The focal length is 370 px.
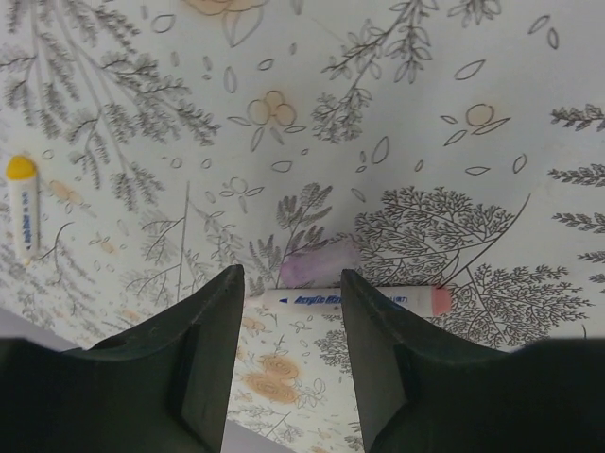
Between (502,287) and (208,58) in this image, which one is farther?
(502,287)

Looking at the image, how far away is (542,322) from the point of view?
0.515 feet

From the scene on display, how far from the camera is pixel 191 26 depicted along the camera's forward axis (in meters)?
0.119

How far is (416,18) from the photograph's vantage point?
0.324ft

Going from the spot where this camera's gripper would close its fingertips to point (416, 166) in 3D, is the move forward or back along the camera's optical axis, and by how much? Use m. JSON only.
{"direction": "back", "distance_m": 0.022}

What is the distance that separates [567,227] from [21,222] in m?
0.285

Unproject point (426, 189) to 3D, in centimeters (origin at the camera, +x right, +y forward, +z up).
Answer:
(4.7, 13.2, 1.5)

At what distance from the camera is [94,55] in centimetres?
13.7

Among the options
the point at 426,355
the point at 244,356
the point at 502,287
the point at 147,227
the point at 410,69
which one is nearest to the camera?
the point at 426,355

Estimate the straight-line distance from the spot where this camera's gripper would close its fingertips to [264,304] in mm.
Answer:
58

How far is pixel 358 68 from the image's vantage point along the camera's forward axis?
0.112m

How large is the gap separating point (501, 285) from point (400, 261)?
4.1cm

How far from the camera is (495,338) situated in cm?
17.2

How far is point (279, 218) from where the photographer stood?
164mm

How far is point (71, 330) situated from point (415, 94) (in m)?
0.367

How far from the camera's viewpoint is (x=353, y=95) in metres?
0.118

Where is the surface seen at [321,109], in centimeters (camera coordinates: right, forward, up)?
(0.9, 12.4, 4.1)

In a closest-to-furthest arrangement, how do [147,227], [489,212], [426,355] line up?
[426,355], [489,212], [147,227]

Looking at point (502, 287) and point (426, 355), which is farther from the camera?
point (502, 287)

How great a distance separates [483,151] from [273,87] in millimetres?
71

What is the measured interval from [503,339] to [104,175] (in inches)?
8.13

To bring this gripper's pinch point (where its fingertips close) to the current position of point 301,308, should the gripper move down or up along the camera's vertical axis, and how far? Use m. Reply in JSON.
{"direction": "down", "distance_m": 0.022}

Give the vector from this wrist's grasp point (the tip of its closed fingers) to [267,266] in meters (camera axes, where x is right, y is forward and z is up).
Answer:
(-0.013, 0.040, -0.001)

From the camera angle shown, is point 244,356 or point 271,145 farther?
point 244,356

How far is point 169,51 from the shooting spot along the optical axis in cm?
12.7

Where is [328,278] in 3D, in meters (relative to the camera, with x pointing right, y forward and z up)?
(0.016, 0.181, -0.024)

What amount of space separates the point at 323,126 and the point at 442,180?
0.148 feet
